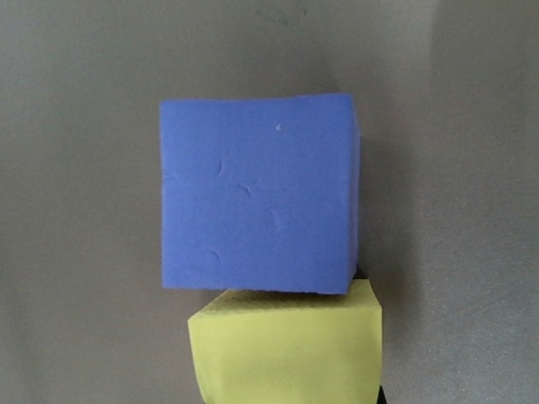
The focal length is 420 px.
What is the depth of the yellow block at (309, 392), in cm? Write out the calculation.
Real size ≈ 5.3 cm
Edge pixels: (205, 401), (378, 387)
Apparent size = √((378 − 205)² + (401 − 387)²) = 174 px
Distance = focal length × real size / apparent size = 420 × 5.3 / 174 = 12.8 cm
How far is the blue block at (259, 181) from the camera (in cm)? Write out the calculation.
Real size ≈ 5.4 cm
Edge pixels: (259, 99), (259, 289)
Apparent size = 289 − 99 = 190 px
Distance = focal length × real size / apparent size = 420 × 5.4 / 190 = 11.9 cm
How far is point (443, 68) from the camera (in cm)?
17.5
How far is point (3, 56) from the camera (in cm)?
19.8
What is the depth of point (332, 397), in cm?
12.5
